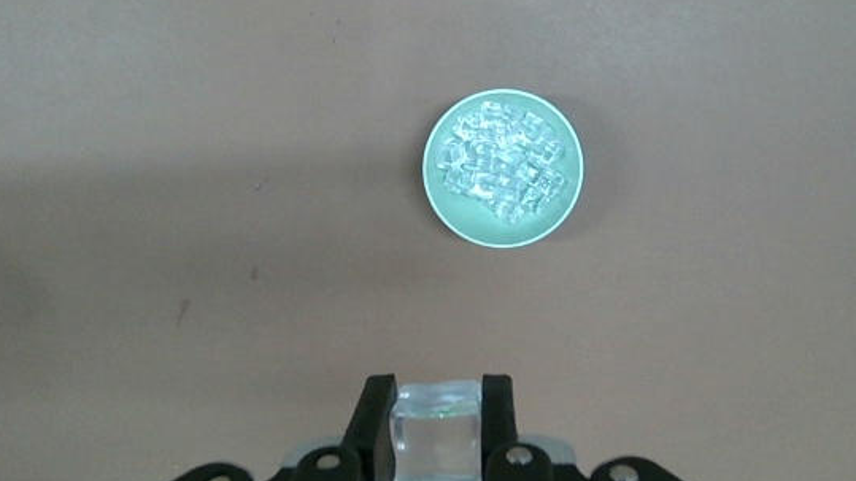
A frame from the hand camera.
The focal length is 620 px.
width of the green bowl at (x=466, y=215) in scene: 14 cm
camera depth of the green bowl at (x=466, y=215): 55 cm
